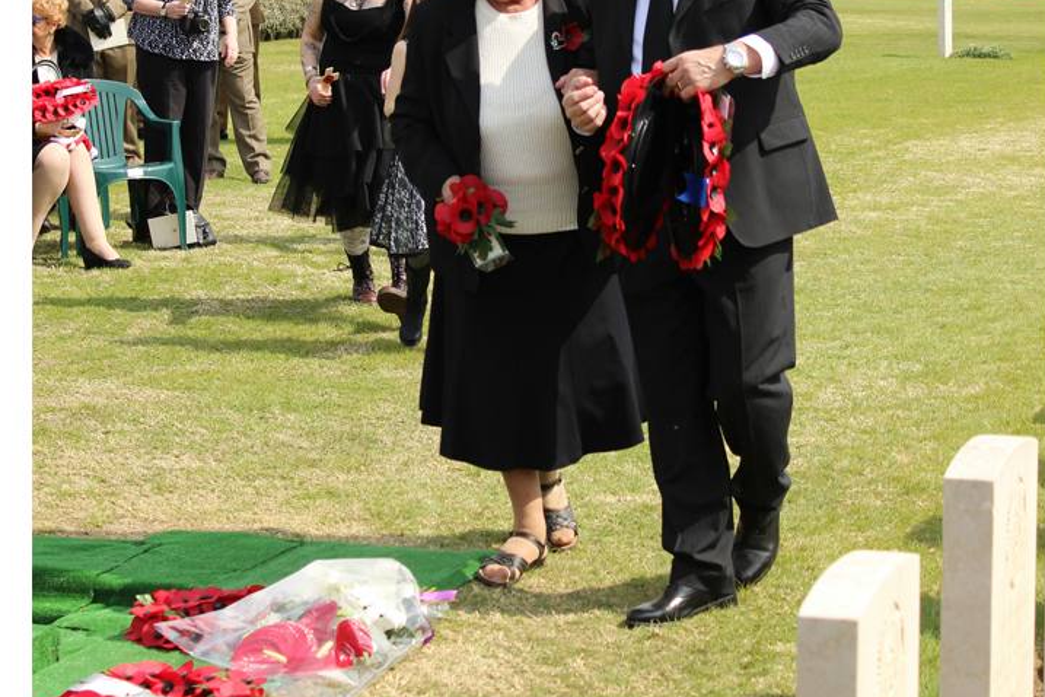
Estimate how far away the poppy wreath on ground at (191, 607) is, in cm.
389.7
